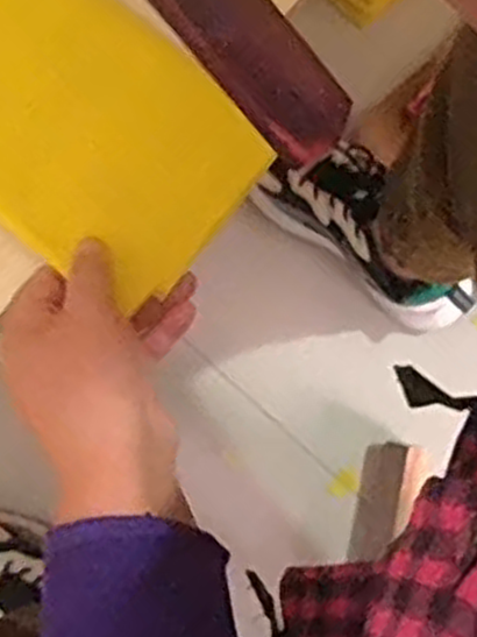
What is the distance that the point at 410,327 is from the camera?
2.747 ft

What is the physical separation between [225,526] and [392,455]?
0.17m

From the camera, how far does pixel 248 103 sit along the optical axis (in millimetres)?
303

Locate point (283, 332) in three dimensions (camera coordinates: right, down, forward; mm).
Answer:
(43, 11, 844)

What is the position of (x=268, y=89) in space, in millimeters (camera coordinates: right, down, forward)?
(11, -83, 303)

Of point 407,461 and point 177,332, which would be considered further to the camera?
point 407,461

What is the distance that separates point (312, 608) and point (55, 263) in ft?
0.64

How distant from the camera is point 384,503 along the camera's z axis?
31.86 inches

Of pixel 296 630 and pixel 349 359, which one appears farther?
pixel 349 359

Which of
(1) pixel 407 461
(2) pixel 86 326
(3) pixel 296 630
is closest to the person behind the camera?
(2) pixel 86 326

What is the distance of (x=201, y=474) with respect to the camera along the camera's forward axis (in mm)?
828

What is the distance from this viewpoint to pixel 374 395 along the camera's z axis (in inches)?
32.61

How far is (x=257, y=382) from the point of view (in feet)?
2.76

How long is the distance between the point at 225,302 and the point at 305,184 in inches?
5.64

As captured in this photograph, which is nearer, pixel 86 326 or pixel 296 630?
pixel 86 326

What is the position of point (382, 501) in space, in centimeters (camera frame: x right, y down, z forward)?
(13.0, 16.1, 81.1)

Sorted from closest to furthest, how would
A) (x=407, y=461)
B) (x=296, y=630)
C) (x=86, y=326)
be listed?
(x=86, y=326) → (x=296, y=630) → (x=407, y=461)

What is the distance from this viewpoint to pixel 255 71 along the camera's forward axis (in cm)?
30.1

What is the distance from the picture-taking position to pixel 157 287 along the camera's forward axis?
0.42m

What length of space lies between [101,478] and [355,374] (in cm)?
51.7

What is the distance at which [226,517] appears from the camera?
822mm

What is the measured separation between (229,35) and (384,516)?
1.963 feet

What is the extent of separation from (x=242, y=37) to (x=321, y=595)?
0.25 m
